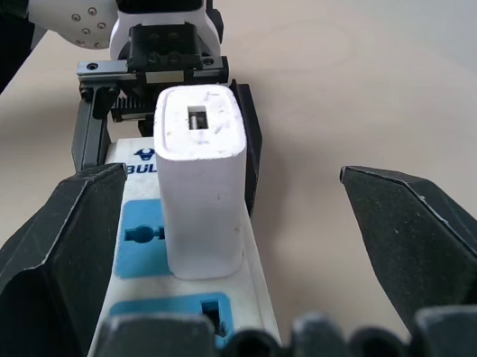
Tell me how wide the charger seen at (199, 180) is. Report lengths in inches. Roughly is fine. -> 1
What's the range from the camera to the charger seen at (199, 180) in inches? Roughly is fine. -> 4
